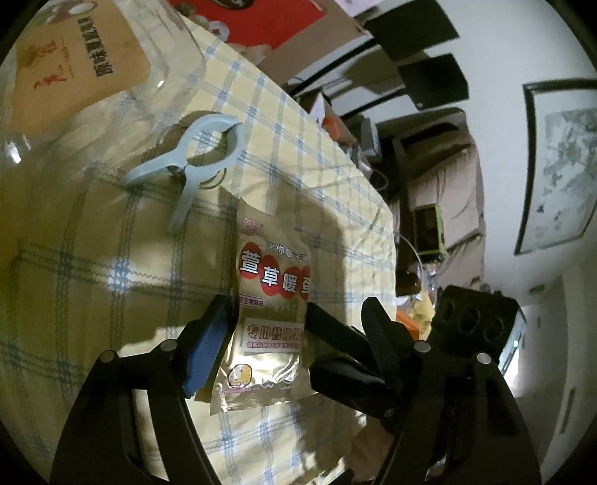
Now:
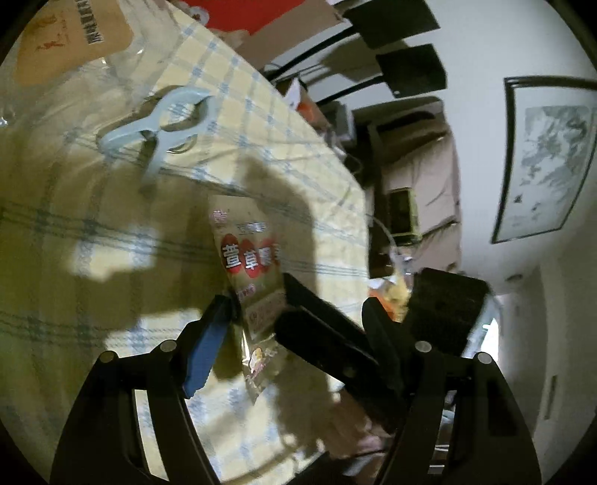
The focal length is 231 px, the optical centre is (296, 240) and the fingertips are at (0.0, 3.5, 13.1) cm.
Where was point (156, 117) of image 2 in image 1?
[183, 149]
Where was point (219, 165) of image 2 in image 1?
[250, 199]
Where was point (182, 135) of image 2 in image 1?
[211, 169]
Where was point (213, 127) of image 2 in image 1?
[243, 156]
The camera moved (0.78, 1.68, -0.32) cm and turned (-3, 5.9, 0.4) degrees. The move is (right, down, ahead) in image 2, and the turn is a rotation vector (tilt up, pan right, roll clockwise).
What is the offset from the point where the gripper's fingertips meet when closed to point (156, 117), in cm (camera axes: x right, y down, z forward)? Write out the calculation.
In image 1: (183, 149)
Lens distortion: too large to triangulate
Depth ≈ 9.6 cm
Right of the camera ≈ -7.7 cm
Down from the camera ≈ -6.8 cm
Offset = (right, down, depth) - fingertips = (-7.7, -6.8, 9.6) - (0.0, 3.5, 13.1) = (-7.7, -10.3, -3.5) cm
If I closed now, would that point be between the fingertips? no
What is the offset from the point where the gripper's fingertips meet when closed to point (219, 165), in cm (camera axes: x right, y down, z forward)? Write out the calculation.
In image 1: (250, 199)
Lens distortion: too large to triangulate
Depth ≈ 14.4 cm
Right of the camera ≈ -5.2 cm
Down from the camera ≈ -5.1 cm
Offset = (right, down, depth) - fingertips = (-5.2, -5.1, 14.4) - (0.0, 3.5, 13.1) = (-5.2, -8.6, 1.3) cm
If I closed now, would that point be between the fingertips? no
